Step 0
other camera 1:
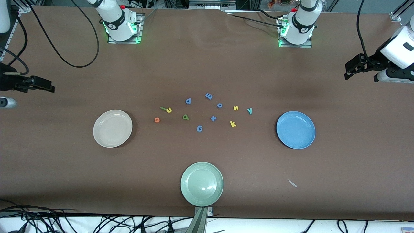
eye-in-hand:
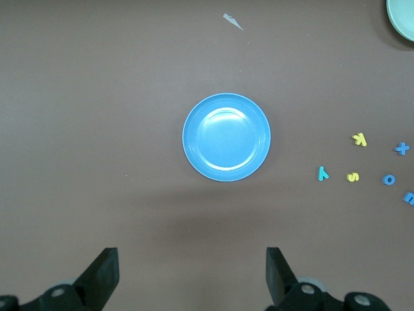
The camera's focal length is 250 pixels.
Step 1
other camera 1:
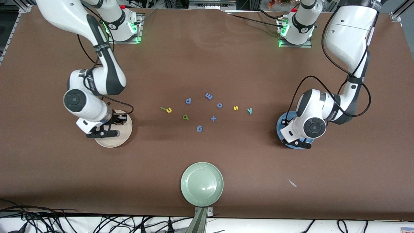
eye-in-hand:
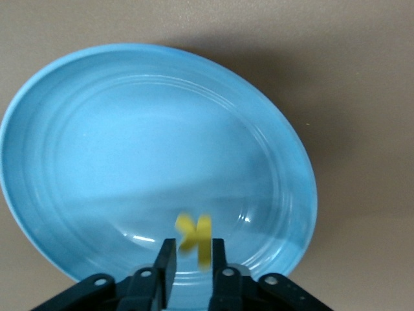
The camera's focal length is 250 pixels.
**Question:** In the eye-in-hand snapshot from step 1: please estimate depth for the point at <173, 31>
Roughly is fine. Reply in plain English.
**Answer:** 5 inches from the camera.

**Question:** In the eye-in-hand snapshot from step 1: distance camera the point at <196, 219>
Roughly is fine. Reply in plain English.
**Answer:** 7 inches, roughly.

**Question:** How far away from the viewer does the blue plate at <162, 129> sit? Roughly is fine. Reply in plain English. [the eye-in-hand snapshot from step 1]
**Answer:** The camera is 6 inches from the blue plate at <162, 129>.

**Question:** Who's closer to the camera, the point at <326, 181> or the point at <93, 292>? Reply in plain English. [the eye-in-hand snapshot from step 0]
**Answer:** Going with the point at <93, 292>.

